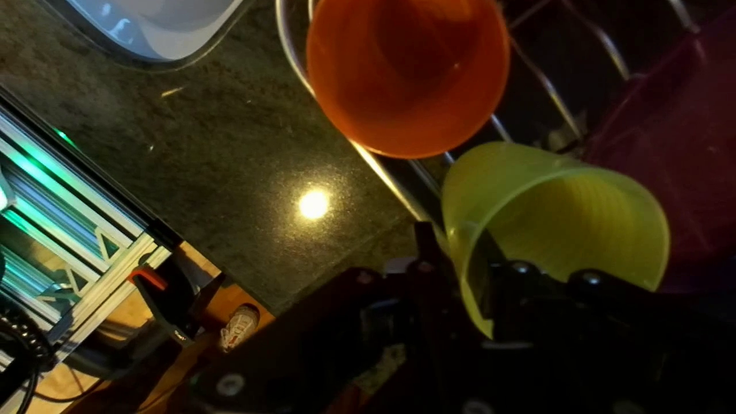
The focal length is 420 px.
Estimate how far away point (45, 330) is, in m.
0.56
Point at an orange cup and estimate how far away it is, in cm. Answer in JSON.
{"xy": [407, 56], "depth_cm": 22.2}
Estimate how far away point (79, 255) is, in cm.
49.4
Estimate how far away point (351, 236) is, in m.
0.36
